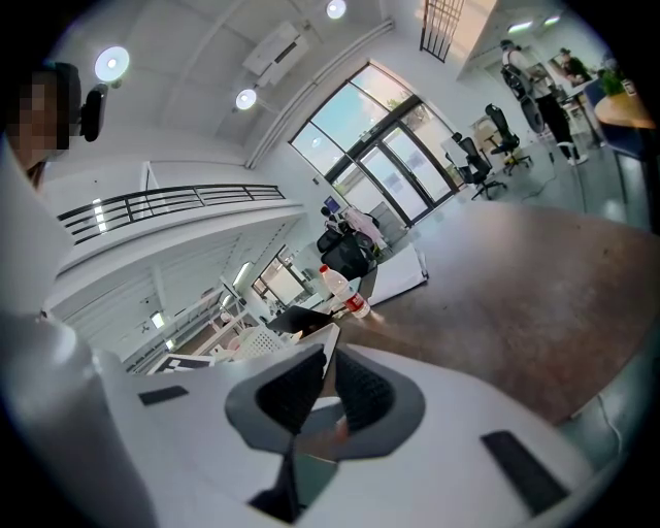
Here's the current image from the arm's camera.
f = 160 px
Which one is closer up, the spot at (336, 233) or the spot at (396, 286)? Answer: The spot at (396, 286).
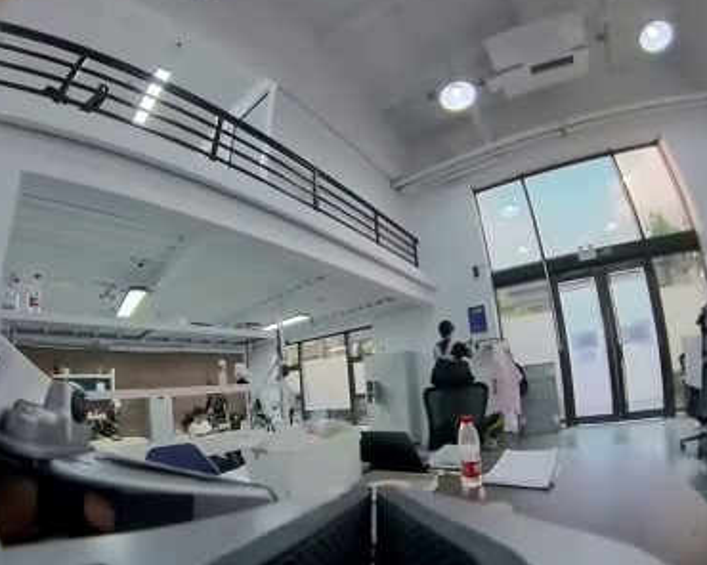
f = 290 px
Which one is closer up, the spot at (507, 182) or the spot at (535, 510)? Answer: The spot at (535, 510).
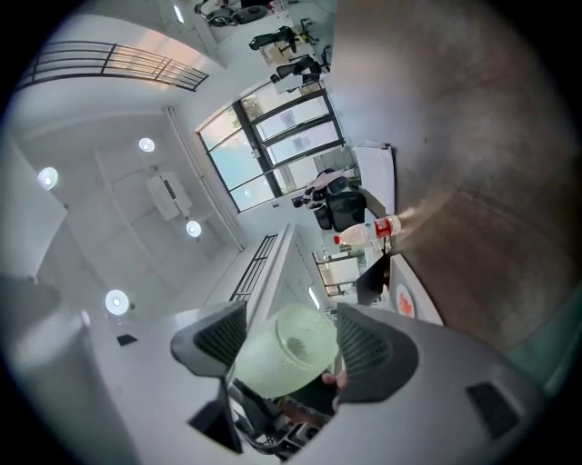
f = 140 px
Which one is closer up, the spot at (207, 261) or the spot at (296, 120)? Answer: The spot at (296, 120).
